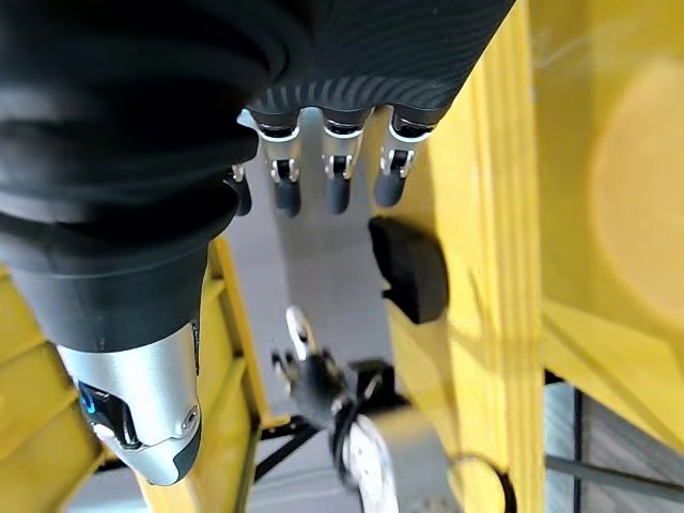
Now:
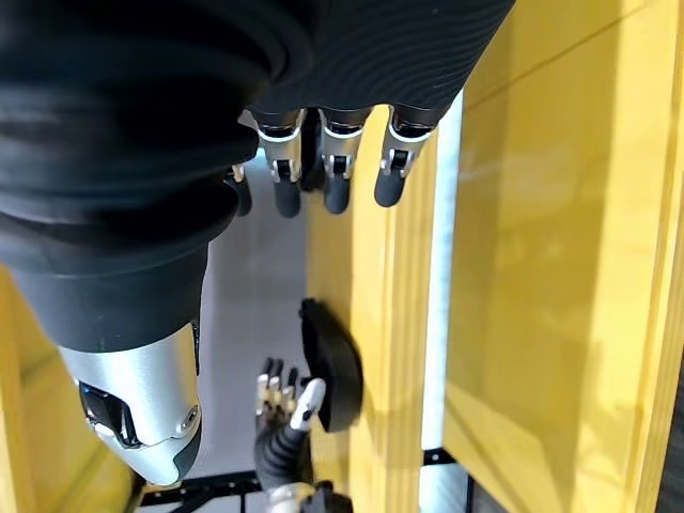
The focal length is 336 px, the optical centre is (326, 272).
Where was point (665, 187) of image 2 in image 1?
out of view
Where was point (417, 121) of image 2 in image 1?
on the gripper
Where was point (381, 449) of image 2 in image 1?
[498, 360]
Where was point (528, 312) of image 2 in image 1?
[642, 205]
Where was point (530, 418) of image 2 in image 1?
[653, 322]
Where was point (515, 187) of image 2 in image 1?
[609, 60]
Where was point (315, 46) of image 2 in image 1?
on the gripper
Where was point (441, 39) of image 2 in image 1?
on the gripper
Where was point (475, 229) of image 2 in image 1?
[562, 124]
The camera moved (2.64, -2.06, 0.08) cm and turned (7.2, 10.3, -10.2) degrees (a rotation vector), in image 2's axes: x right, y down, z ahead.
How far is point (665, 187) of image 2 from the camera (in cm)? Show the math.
Same point in image 1: out of view, so can't triangulate
Estimated depth ≈ 32.7 cm
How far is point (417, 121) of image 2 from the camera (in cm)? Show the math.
Same point in image 1: it moves with the camera, so can't triangulate
Estimated depth ≈ 11.8 cm
